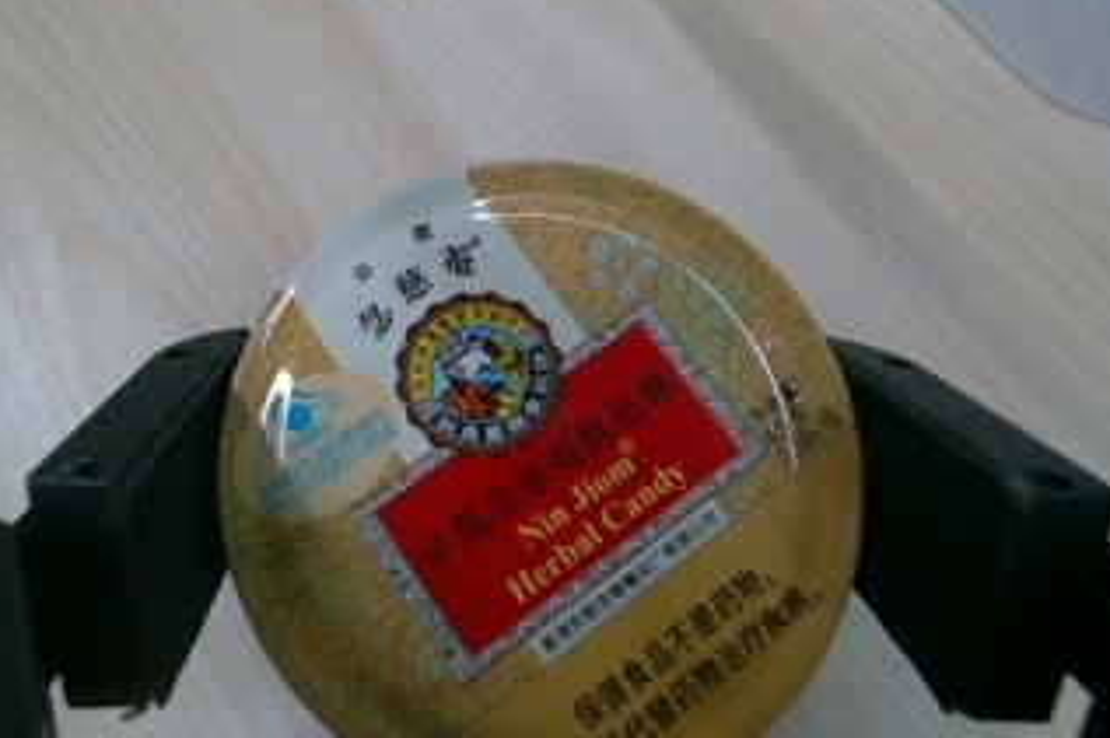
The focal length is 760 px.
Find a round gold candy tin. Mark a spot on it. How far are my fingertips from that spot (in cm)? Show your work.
Where the fingertips would meet: at (507, 362), depth ≈ 11.2 cm
Round gold candy tin: at (544, 452), depth ≈ 7.1 cm
Forward = object depth - fingertip depth = 7.1 - 11.2 = -4.1 cm
Right of the fingertips ≈ 0.0 cm
Down from the fingertips ≈ 0.6 cm
Straight-line distance = sqrt(forward^2 + right^2 + down^2) = sqrt((-4.1)^2 + 0.0^2 + 0.6^2) = 4.1 cm
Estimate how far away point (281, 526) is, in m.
0.07
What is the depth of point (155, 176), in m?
0.14
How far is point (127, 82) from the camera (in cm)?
14.7
